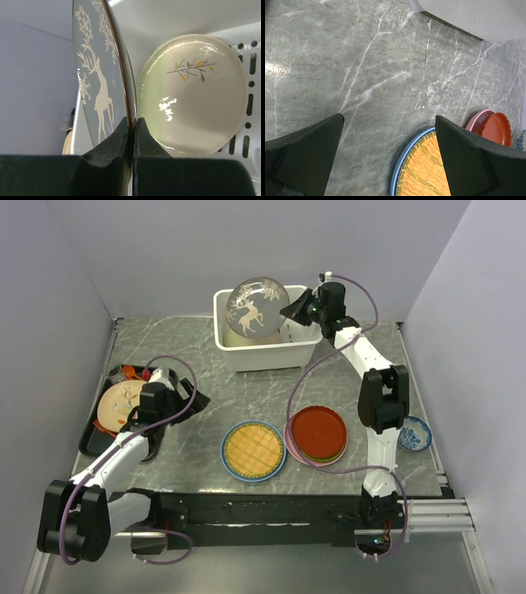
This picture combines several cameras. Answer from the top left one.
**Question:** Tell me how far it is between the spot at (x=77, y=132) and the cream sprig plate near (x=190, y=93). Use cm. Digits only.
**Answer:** 20.0

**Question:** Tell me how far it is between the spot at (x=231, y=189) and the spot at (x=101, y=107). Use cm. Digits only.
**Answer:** 20.7

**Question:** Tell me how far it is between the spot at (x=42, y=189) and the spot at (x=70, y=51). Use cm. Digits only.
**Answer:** 80.1

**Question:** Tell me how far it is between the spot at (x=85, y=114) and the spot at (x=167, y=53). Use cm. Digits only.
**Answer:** 18.7

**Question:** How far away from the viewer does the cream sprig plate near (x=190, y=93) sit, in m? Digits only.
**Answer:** 0.312

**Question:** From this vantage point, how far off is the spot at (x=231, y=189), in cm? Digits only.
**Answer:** 3.0

